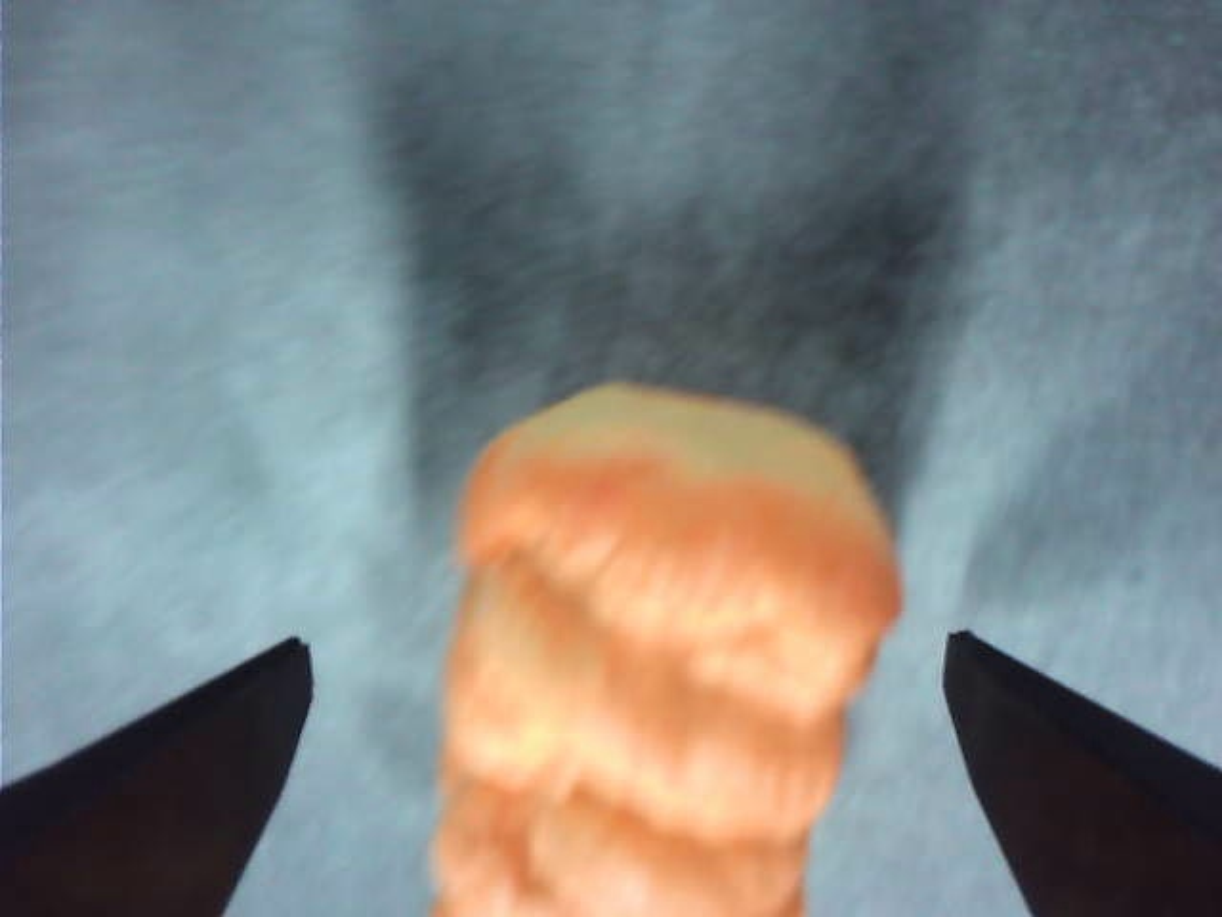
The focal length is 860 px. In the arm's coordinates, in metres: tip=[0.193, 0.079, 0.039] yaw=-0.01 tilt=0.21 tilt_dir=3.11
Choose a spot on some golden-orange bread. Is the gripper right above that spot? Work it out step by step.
Golden-orange bread: at (669, 652)
Where the gripper would land: (633, 662)
Offset right in the picture ≈ 0.007 m
Offset up in the picture ≈ 0.013 m
Picture right, in the arm's axes = (cos(yaw), sin(yaw)) = (cos(-0.01), sin(-0.01)) = (1.000, -0.010)
Picture up, in the arm's axes = (-sin(yaw), cos(yaw)) = (0.010, 1.000)
Move = offset right * picture right + offset up * picture up = 0.007 * (1.000, -0.010) + 0.013 * (0.010, 1.000) = (0.007, 0.013) m
Goal = tip + move = (0.193, 0.079) + (0.007, 0.013) = (0.200, 0.092) m
Length of the move = sqrt(0.007^2 + 0.013^2) = 0.015 m
Lined up (within 0.02 m)? 0.015 < 0.02, so yes
